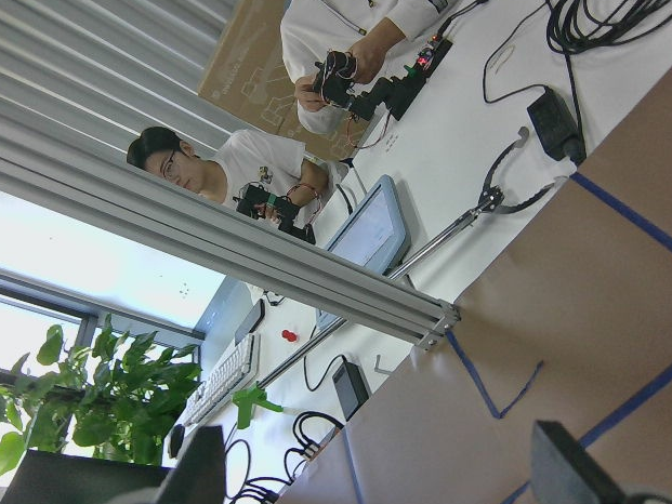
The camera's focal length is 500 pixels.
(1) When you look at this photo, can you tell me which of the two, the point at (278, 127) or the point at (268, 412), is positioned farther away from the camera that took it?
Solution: point at (278, 127)
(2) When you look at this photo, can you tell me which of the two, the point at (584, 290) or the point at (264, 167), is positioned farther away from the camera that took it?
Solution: point at (264, 167)
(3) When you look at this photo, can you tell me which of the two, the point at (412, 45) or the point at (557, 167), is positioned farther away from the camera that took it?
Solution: point at (412, 45)
